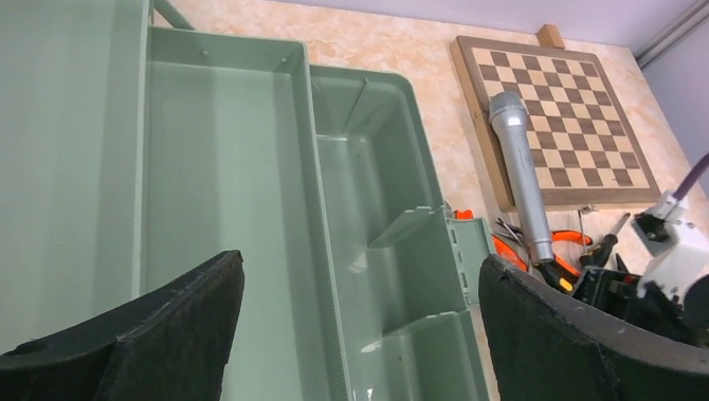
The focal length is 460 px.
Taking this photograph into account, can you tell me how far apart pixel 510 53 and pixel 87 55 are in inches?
24.21

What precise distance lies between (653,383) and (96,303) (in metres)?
0.250

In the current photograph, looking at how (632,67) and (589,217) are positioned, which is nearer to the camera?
(589,217)

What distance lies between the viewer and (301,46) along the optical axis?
1.326 feet

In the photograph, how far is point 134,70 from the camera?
0.305 m

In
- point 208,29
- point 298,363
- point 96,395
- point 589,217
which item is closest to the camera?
point 96,395

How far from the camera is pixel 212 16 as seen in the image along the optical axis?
23.60 inches

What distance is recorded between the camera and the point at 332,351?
1.015 feet

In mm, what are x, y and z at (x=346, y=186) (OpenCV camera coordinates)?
(-10, -16, 549)

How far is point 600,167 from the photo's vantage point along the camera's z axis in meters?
0.675

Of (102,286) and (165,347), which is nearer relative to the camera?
(165,347)

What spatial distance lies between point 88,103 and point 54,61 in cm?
3.8

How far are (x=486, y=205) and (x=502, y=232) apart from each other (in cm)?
4.1

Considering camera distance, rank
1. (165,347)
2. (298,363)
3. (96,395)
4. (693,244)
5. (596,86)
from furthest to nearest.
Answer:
(596,86), (693,244), (298,363), (165,347), (96,395)

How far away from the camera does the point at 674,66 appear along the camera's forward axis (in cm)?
86.4

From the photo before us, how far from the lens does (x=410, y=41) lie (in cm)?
69.9

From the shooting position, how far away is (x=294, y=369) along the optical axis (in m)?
0.317

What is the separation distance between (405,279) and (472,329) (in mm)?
116

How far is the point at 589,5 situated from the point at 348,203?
1.877ft

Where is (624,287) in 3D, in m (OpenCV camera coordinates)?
(0.212, 0.068, 0.353)

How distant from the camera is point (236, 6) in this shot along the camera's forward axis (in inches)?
24.36

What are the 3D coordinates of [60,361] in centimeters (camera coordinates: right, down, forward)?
(-4.0, 2.2, 6.2)
